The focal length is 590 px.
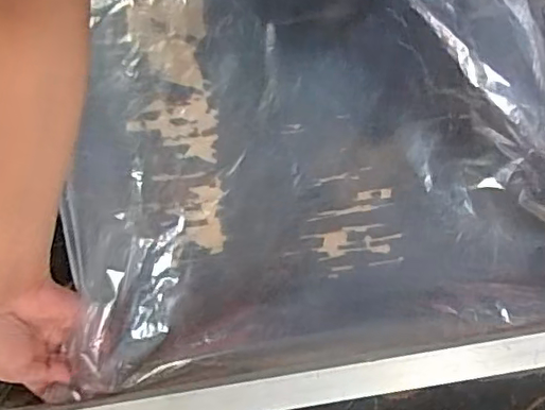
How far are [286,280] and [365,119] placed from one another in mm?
165

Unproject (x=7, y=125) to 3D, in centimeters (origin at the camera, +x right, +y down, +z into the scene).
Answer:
(-16.8, -5.3, 41.3)

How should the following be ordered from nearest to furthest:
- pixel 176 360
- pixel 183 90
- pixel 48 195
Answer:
1. pixel 48 195
2. pixel 176 360
3. pixel 183 90

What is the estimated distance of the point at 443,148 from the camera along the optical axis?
20.99 inches

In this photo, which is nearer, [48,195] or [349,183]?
[48,195]

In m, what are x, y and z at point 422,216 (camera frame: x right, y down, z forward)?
(0.138, 0.010, 0.530)

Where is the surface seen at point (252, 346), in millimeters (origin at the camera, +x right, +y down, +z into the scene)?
(-13, 118, 521)

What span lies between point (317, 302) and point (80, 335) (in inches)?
7.78

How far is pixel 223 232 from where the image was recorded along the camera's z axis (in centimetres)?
56.0

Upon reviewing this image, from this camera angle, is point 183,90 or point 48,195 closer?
point 48,195

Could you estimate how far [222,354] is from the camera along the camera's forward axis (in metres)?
0.520

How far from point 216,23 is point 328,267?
259 mm

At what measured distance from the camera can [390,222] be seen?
1.760 ft

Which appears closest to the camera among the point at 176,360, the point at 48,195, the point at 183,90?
the point at 48,195

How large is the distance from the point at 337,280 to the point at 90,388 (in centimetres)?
21.9

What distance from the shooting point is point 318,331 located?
1.714 ft

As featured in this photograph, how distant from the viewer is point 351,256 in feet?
1.768

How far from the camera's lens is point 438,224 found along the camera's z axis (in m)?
0.527

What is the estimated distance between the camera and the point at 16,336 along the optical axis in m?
0.472

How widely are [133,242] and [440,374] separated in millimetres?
288

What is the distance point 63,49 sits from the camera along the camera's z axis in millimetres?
406

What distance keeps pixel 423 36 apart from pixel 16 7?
349 millimetres
